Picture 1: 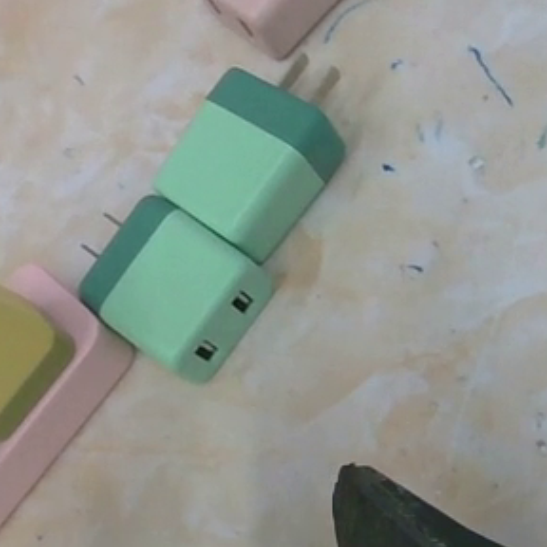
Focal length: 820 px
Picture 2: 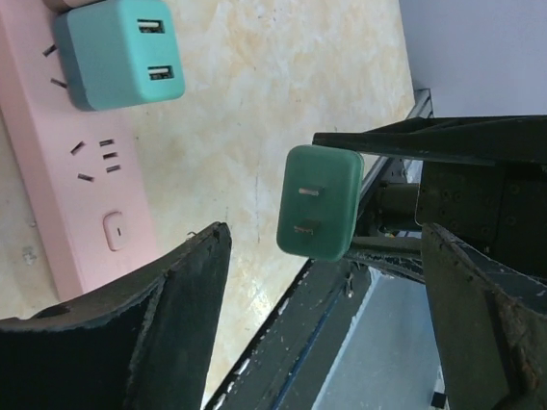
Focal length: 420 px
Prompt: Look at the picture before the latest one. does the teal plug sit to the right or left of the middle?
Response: left

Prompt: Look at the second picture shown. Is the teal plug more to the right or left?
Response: left

